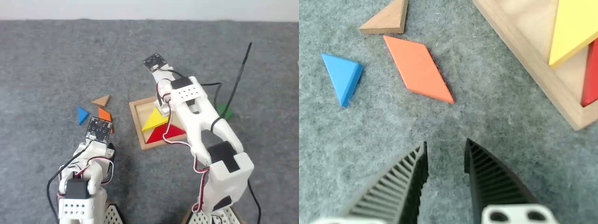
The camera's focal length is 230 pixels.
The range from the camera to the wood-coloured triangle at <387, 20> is one hundred eighty-one millimetres.
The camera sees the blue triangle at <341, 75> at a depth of one hundred seventy-five millimetres.
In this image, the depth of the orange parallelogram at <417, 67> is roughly one hundred seventy millimetres.
